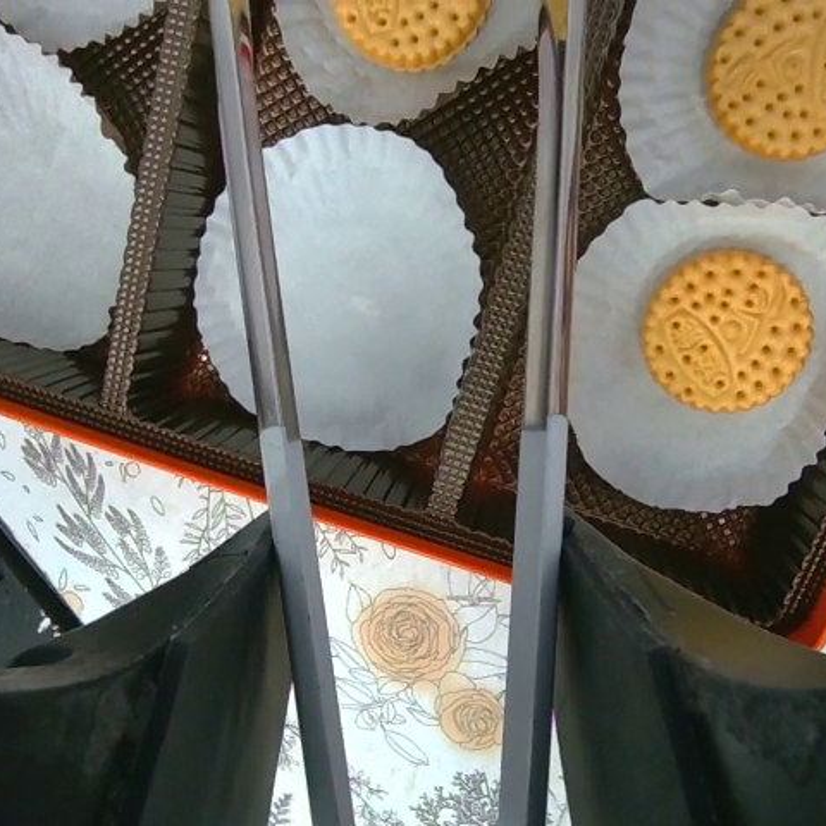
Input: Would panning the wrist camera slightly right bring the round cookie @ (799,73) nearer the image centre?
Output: yes
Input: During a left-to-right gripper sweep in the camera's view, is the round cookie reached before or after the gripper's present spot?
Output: after
